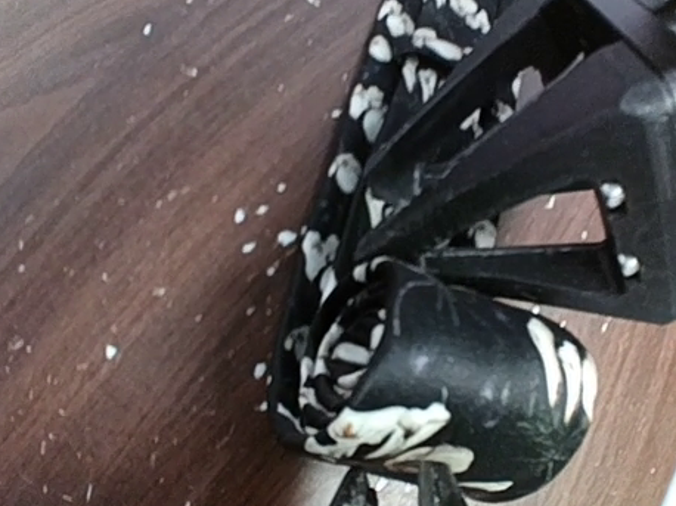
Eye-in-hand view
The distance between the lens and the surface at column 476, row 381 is 0.081 m.
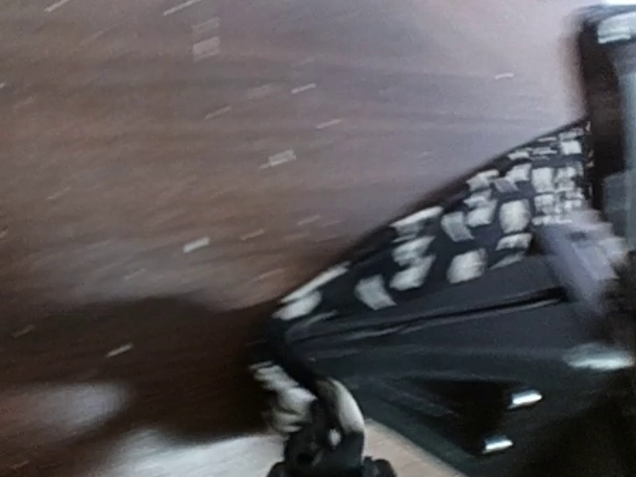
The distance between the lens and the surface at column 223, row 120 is 0.131 m.
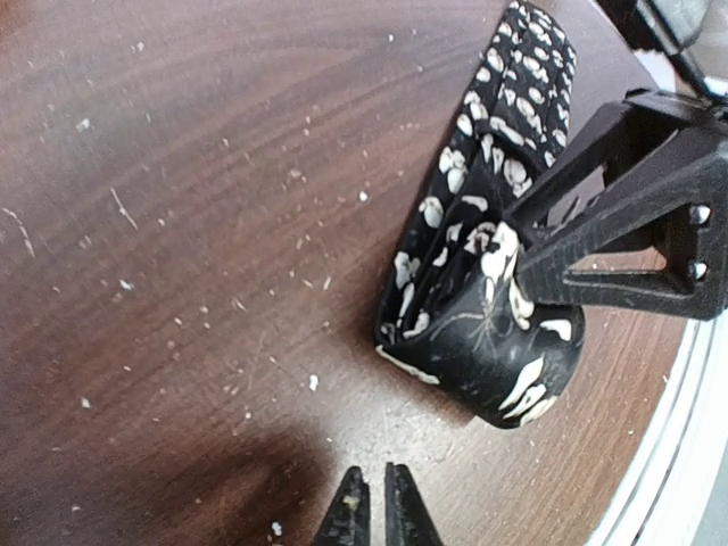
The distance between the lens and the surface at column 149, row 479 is 0.092 m.
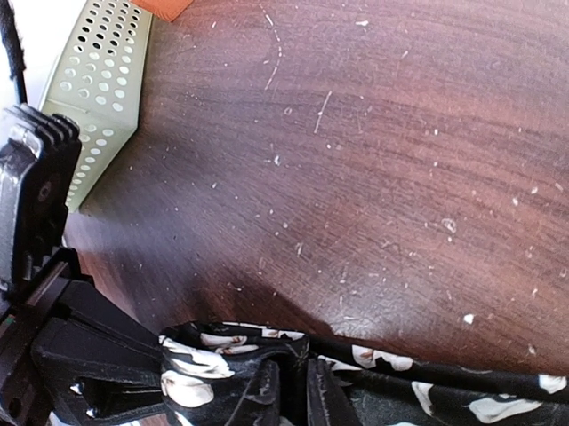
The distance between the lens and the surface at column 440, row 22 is 0.087 m.
